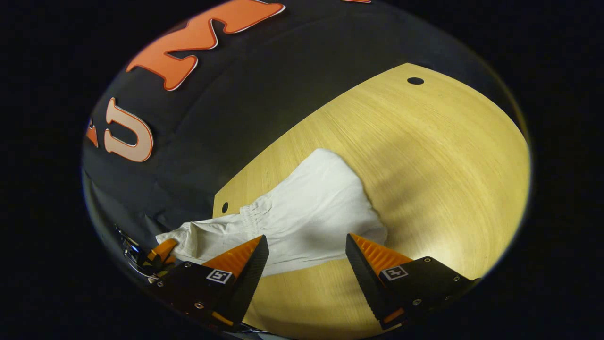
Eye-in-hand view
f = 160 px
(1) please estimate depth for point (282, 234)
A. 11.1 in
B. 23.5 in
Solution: A.
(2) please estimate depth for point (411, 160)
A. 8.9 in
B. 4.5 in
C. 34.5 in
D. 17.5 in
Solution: A.
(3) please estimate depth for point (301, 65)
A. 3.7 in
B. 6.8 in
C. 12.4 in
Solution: C.
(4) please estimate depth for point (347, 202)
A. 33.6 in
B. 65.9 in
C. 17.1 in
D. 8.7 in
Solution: D.
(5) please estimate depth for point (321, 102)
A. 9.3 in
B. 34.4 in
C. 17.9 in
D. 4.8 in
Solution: C.
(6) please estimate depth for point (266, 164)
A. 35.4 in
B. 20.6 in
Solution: B.
